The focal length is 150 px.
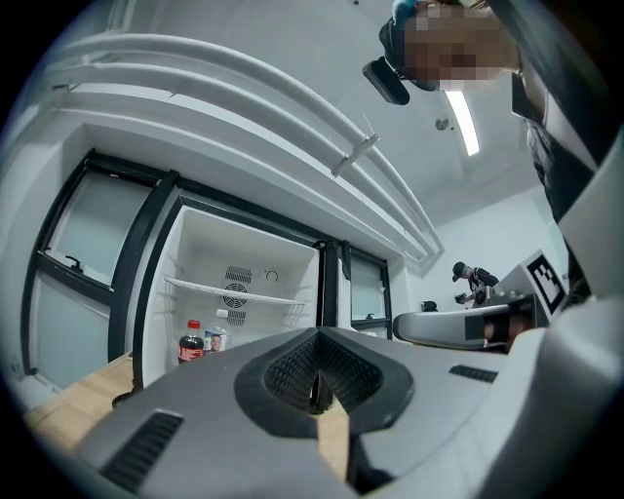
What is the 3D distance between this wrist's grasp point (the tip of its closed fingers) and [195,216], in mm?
350

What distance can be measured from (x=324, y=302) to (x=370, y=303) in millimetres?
1541

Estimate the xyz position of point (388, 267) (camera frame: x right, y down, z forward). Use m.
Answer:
(1.091, 0.234, 2.000)

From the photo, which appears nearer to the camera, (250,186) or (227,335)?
(227,335)

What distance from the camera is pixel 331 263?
407 mm

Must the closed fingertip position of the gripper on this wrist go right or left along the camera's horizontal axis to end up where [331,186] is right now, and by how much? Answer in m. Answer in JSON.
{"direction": "right", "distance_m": 0.150}

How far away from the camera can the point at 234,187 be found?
3.037 feet

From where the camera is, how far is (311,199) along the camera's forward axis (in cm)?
109.8

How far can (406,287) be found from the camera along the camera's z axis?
5.617 feet

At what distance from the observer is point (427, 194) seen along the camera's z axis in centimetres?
248.3

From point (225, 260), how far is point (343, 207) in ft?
3.960

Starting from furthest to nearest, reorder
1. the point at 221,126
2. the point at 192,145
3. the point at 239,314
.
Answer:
1. the point at 221,126
2. the point at 192,145
3. the point at 239,314

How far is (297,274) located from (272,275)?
0.121 m

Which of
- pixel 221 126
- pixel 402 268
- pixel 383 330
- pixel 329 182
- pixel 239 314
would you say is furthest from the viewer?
pixel 402 268

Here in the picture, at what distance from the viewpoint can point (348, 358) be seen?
0.246 feet

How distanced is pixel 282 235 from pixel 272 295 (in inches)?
10.19

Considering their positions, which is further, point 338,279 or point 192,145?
point 192,145

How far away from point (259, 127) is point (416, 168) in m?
2.548

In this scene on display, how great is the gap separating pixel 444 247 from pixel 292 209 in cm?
256.4

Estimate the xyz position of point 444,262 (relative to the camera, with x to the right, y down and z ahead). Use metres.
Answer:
(2.267, 0.194, 2.061)

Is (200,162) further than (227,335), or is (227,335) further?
(200,162)

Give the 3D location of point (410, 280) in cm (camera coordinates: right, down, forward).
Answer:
(142.0, 42.0, 190.0)

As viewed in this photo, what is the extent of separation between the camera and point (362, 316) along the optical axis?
1523mm

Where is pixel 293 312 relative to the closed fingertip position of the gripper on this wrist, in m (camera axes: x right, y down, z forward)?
(-0.070, 0.139, 0.333)

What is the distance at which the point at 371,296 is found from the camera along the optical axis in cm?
173.1

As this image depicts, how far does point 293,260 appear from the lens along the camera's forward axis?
1.583 feet

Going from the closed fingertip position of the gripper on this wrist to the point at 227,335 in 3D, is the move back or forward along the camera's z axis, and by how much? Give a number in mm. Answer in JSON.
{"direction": "forward", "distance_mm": 201}
